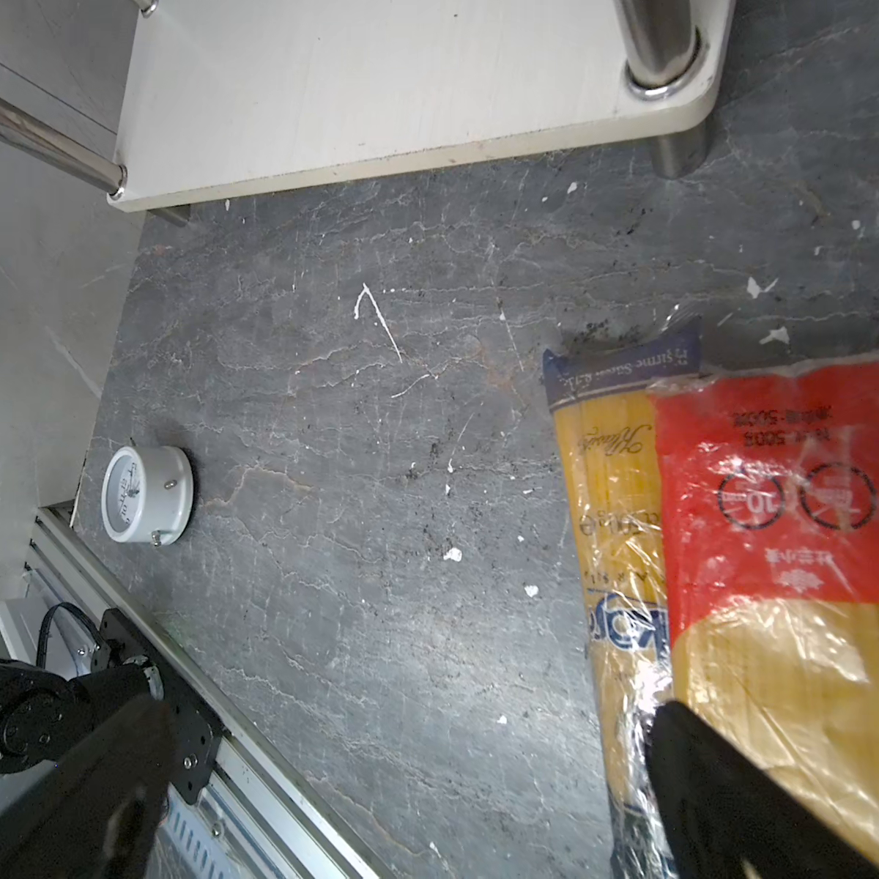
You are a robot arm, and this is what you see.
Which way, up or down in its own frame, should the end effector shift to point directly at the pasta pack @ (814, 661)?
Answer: In the gripper's own frame, pointing straight at the pasta pack @ (814, 661) requires the gripper to move down.
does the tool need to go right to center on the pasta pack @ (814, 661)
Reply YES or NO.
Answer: YES
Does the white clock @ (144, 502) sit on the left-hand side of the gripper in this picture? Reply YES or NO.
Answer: YES
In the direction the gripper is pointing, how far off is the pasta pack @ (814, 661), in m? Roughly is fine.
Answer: About 0.05 m along the axis.
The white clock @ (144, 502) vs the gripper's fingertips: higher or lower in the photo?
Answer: The white clock @ (144, 502) is higher in the photo.
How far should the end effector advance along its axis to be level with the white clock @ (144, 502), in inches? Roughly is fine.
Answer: Estimated 11 in.
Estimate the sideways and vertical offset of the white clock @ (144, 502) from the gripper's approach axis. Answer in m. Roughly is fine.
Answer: It's 0.22 m to the left and 0.15 m down.
